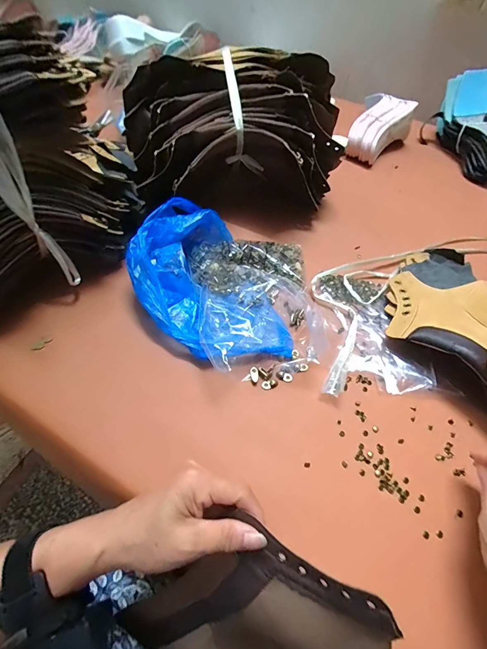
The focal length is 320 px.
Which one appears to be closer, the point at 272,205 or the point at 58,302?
the point at 58,302

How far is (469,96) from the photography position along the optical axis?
0.655 metres

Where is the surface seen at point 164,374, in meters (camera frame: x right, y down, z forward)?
(-0.103, 0.066, 0.421)

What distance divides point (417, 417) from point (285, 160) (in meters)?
0.403

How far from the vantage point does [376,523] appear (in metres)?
0.289

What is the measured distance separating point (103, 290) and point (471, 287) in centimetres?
48.2

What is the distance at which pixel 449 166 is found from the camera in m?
0.659

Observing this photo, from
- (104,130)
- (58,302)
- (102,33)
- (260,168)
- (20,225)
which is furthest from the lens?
(102,33)

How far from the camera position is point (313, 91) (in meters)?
0.462

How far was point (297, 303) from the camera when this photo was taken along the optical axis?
0.423 m

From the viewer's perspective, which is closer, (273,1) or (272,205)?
(272,205)

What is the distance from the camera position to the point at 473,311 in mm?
373

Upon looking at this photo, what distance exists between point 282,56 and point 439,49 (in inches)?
20.85

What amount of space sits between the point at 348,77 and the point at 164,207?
2.651 ft

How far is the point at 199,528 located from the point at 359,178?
0.657 m

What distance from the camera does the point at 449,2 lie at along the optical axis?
66.0 cm

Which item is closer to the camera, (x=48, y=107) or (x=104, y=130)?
(x=48, y=107)

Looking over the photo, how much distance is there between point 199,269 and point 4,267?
226 mm

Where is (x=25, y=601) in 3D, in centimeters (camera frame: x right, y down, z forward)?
(-15.1, 19.1, 22.2)

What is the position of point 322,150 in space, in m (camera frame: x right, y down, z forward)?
(0.122, -0.269, 0.495)

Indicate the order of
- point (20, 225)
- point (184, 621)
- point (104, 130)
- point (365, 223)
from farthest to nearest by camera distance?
1. point (104, 130)
2. point (365, 223)
3. point (20, 225)
4. point (184, 621)

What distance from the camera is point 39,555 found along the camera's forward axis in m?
0.230

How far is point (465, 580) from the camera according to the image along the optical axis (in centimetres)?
26.4
